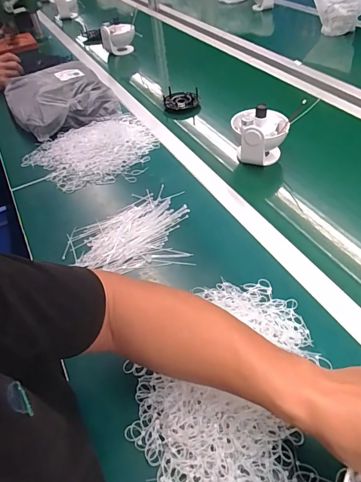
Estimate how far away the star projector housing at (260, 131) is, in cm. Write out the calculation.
Edges: (260, 104), (260, 166)
Real span ~ 13.2 cm
Span in pixels = 166 - 104 = 62 px
Focal length ~ 360 px
Distance = focal length * real span / span in pixels = 360 * 13.2 / 62 = 76.6 cm
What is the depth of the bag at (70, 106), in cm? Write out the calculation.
Edges: (14, 119), (105, 85)
Real span ~ 26.8 cm
Span in pixels = sqrt((105 - 14)**2 + (119 - 85)**2) = 97 px
Distance = focal length * real span / span in pixels = 360 * 26.8 / 97 = 99.5 cm
